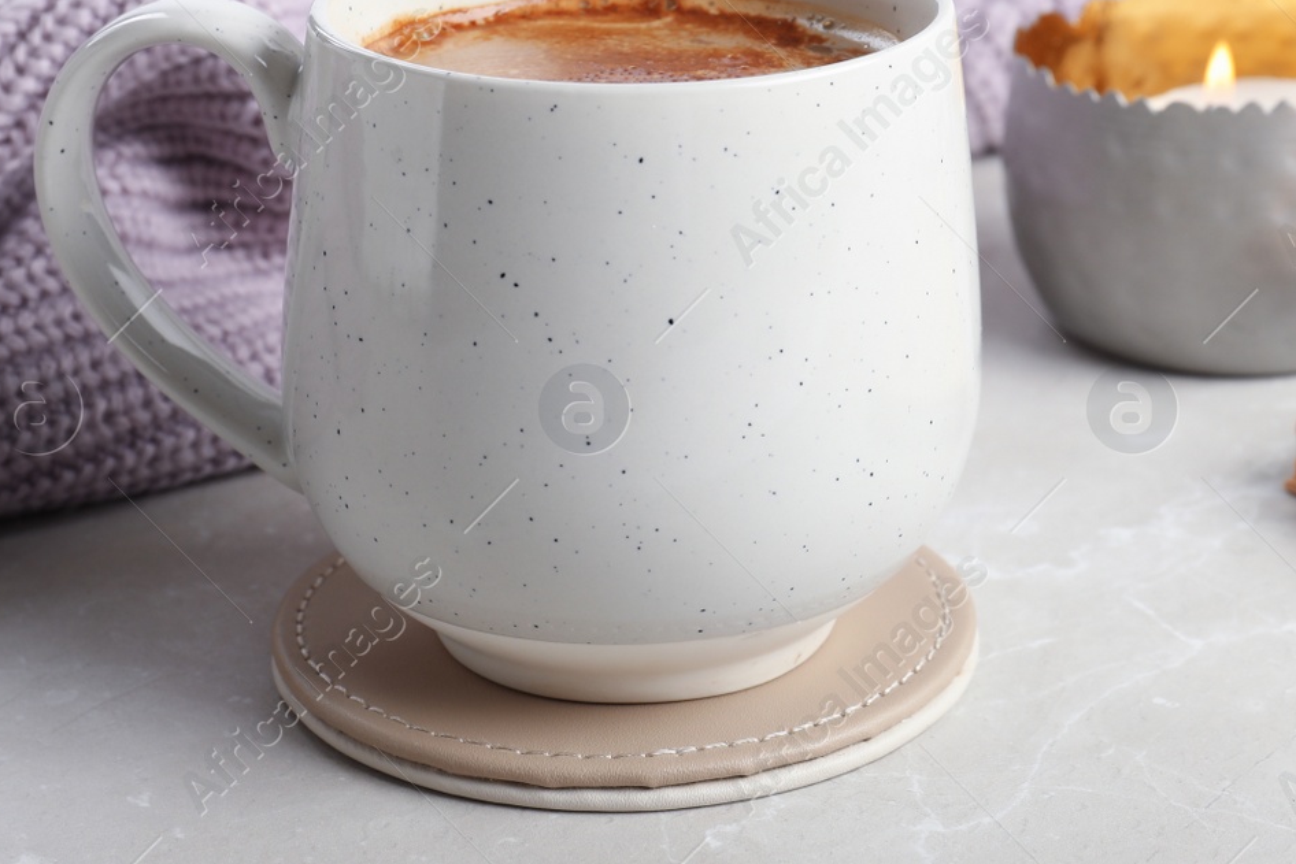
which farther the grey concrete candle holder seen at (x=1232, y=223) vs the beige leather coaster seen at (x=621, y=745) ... grey concrete candle holder
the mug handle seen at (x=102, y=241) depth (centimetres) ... 45.2
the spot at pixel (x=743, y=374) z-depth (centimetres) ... 41.3
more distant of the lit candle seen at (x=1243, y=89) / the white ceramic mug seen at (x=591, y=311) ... lit candle
